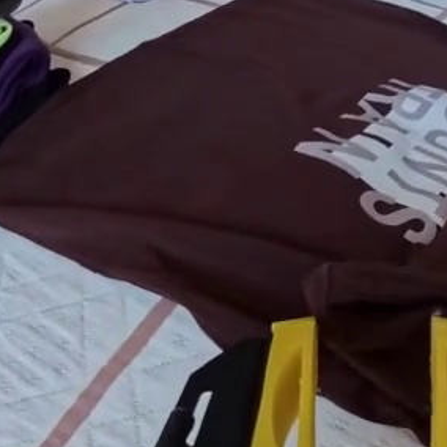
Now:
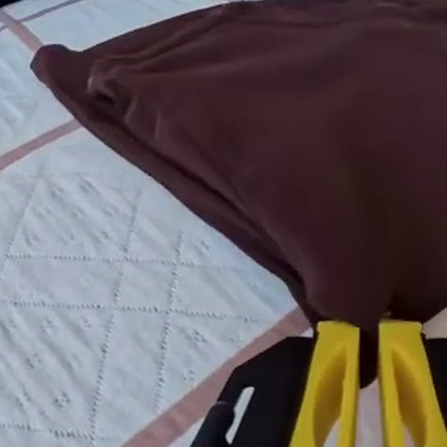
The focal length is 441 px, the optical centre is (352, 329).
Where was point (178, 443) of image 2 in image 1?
out of view
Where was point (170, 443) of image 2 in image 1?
out of view
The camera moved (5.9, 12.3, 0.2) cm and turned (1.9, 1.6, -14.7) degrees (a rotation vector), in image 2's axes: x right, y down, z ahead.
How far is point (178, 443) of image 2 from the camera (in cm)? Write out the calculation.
Same point in image 1: out of view, so can't triangulate
Depth ~ 19.7 cm
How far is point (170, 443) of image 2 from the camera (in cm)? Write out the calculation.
Same point in image 1: out of view, so can't triangulate
Depth ~ 19.6 cm
